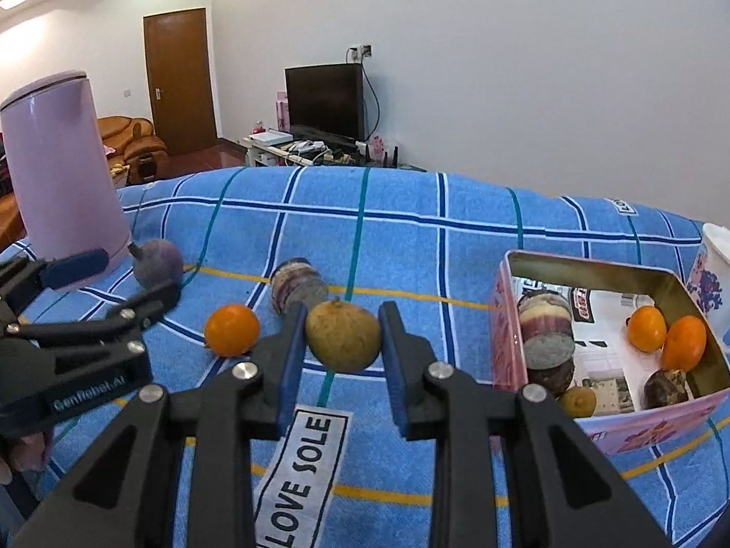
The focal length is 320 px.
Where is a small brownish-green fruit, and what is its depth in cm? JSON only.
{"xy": [342, 333], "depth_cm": 10.0}
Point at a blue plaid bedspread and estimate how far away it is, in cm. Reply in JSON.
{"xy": [422, 240], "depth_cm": 27.9}
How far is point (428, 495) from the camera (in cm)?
10.8
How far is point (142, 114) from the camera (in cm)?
339.1
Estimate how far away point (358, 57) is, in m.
1.62
